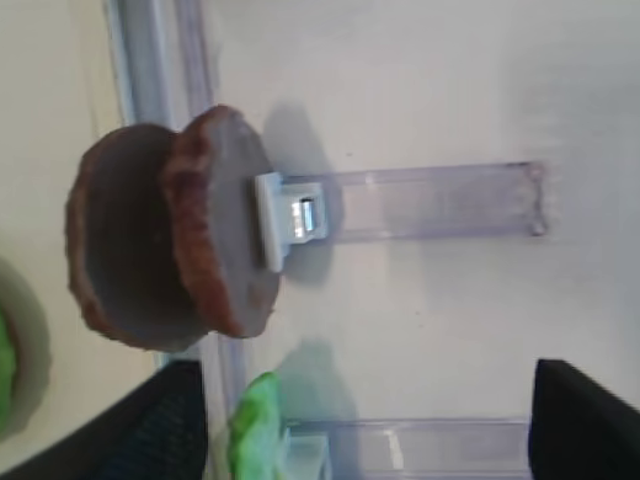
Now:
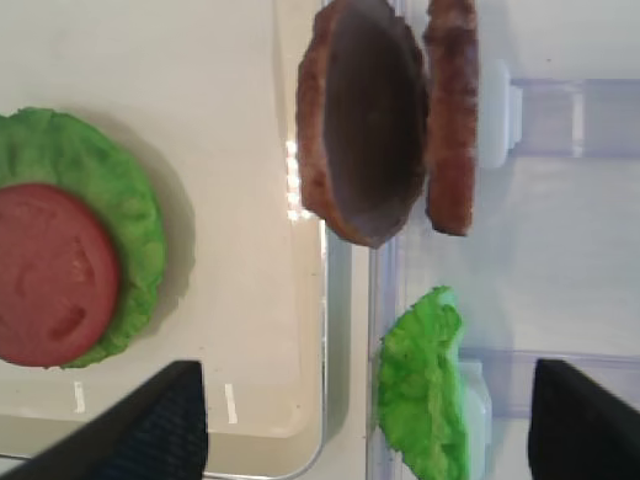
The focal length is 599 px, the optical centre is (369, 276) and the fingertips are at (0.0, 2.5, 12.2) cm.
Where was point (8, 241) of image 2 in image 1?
out of view
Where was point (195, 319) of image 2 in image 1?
[58, 412]
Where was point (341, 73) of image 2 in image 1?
[106, 207]
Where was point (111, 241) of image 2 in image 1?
out of view
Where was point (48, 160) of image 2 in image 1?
out of view
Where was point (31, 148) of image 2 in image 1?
out of view
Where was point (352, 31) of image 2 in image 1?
[116, 167]
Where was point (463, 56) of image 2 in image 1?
[190, 197]
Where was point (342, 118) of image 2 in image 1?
[111, 248]
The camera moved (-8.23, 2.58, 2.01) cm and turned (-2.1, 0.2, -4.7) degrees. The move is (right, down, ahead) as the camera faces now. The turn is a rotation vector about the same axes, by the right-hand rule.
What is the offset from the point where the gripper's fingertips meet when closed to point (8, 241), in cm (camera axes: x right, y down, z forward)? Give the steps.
Match in image 1: out of view, so can't triangulate
Depth ~ 27.1 cm
Right of the camera ~ -16.1 cm
Down from the camera ~ -1.6 cm
From the fingertips = (right, down, depth) - fingertips = (-16.1, -1.6, 27.1) - (0.0, 2.5, 12.2) = (-16.1, -4.1, 14.9) cm
Would the fingertips close on that exact spot? no
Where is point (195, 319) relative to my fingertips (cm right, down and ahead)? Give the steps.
Match in image 1: (58, 412)
Lens distortion: small
Without the rotation = (58, 412) rotated by (2.1, -0.2, 4.7) degrees = (48, 364)
Parallax in x = 48 - 195 = -147 px
Pixels from centre = 48 - 369 = -321 px
Depth = (focal length * move right - pixels from centre * move ahead) / parallax = (599 * (-8.23) - (-321) * 2.01) / (-147) = (-4929.77 - (-645.21)) / (-147) = -4284.56 / (-147) = 29.1 cm
Right of the camera = (x - centre x) * depth / focal length = (195 - 369) * 29.1 / 599 = -8.5 cm
Down from the camera = (y - centre y) * depth / focal length = (319 - 276) * 29.1 / 599 = 2.1 cm
From the fingertips = (right, down, depth) - fingertips = (-8.5, 2.1, 29.1) - (0.0, 2.5, 12.2) = (-8.5, -0.4, 16.9) cm
Would the fingertips close on that exact spot? no
